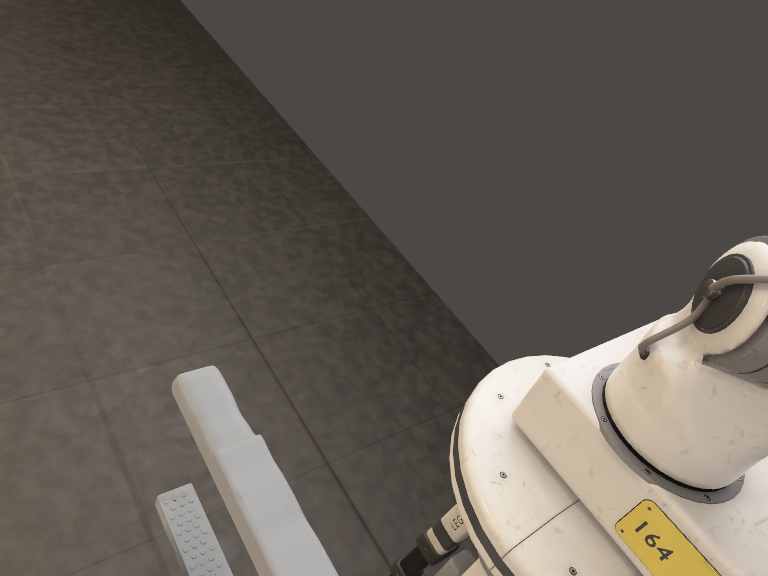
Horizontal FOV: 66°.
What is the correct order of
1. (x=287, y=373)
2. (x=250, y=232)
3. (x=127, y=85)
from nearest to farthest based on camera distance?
(x=287, y=373) → (x=250, y=232) → (x=127, y=85)

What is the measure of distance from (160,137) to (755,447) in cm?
237.7

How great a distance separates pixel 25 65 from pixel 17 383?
1667 mm

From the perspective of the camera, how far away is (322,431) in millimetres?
1598

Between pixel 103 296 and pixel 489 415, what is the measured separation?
142.5 centimetres

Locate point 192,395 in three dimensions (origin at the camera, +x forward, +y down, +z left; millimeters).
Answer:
(216, 39, 70)

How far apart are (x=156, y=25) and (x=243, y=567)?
2.884m

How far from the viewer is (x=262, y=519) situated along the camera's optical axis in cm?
18.8

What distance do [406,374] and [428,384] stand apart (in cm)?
7.6

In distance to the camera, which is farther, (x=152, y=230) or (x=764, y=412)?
(x=152, y=230)

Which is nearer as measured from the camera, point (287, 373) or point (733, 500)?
point (733, 500)

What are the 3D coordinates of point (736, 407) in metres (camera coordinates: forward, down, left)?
(0.459, 0.093, -0.274)

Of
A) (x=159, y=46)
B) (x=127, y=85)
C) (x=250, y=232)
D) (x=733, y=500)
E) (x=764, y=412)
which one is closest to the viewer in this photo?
(x=764, y=412)

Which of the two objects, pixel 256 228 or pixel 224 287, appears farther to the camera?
pixel 256 228

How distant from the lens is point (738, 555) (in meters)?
0.455

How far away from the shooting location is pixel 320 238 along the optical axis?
7.307 feet

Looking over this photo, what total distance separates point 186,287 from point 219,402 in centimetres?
170.2

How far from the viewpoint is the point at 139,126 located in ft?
7.848

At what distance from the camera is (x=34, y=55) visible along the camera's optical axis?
8.315ft

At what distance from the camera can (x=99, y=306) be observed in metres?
1.668

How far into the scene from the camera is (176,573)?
1.227 metres

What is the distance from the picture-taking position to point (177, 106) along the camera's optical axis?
260.1 cm

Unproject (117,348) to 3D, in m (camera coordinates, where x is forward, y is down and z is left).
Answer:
(1.584, 0.163, 0.717)
